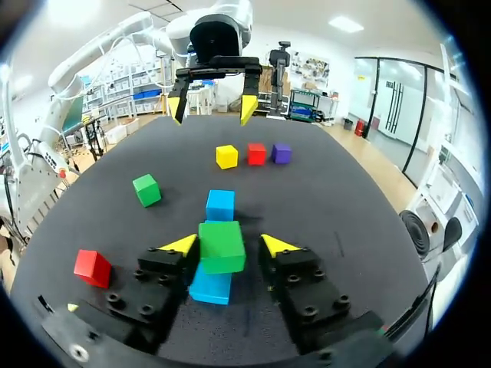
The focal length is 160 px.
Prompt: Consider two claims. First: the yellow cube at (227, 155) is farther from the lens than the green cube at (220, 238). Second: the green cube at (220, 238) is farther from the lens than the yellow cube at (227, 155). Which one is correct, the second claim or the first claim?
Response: the first claim

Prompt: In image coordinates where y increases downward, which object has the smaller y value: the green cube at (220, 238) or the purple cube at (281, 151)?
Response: the purple cube

